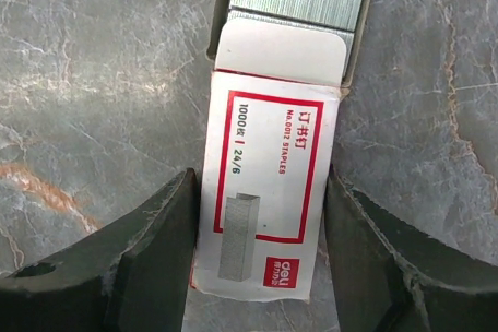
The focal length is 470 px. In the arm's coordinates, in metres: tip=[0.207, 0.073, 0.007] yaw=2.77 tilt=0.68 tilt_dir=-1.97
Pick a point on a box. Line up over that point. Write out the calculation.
Box: at (274, 103)
Spot straight below the gripper: (259, 179)
Gap right in the picture ≈ 0.003 m
Gap up in the picture ≈ 0.027 m
Picture right, in the arm's axes = (cos(yaw), sin(yaw)) = (cos(2.77), sin(2.77)) = (-0.932, 0.363)
Picture up, in the arm's axes = (-sin(yaw), cos(yaw)) = (-0.363, -0.932)
Move = gap right × picture right + gap up × picture up = 0.003 × (-0.932, 0.363) + 0.027 × (-0.363, -0.932) = (-0.013, -0.024) m
Target = tip + move = (0.207, 0.073) + (-0.013, -0.024) = (0.194, 0.049) m
Distance to move = √((-0.013)² + (-0.024)²) = 0.027 m
Lined up already (within 0.02 m)? 0.027 ≥ 0.02, so no
